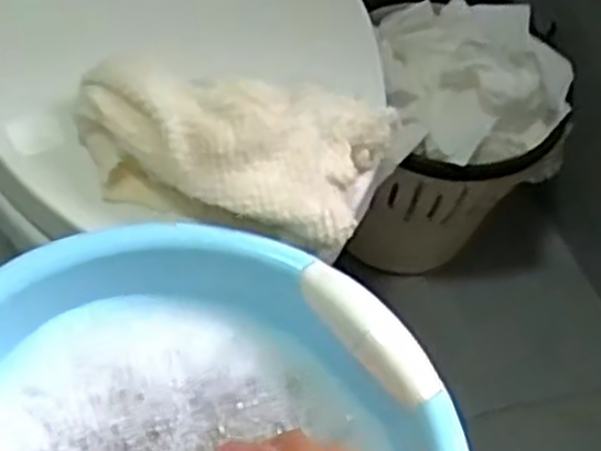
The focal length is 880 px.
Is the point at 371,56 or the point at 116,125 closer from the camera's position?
the point at 116,125

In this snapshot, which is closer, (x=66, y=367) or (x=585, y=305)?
(x=66, y=367)

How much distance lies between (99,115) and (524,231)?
73.4cm

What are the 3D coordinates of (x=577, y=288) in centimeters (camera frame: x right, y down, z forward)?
(35.2, 8.1, 116.5)

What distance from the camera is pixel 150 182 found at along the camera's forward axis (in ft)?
2.032

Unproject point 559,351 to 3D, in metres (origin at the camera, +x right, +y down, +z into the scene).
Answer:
(0.336, 0.164, 1.187)

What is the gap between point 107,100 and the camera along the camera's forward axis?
602mm

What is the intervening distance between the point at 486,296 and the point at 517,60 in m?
0.419

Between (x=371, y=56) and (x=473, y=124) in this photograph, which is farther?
(x=473, y=124)

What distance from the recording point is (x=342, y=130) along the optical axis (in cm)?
62.5

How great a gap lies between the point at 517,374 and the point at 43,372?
0.796 meters

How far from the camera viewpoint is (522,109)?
95.1 cm

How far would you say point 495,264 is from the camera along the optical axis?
47.99 inches

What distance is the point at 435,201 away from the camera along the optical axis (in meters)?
0.954

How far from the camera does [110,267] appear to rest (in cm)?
59.8

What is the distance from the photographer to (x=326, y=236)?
1.978 feet

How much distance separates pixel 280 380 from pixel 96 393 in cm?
12.3

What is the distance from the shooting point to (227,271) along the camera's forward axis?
0.604m

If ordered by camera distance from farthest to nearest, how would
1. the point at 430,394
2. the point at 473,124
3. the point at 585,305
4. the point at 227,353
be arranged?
the point at 585,305
the point at 473,124
the point at 227,353
the point at 430,394

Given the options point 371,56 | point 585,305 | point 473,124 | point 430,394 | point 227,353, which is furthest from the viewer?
point 585,305

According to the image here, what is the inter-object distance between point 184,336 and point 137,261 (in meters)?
0.061

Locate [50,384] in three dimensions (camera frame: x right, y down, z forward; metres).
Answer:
(-0.166, 0.105, 0.570)

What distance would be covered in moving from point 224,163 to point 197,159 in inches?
0.70
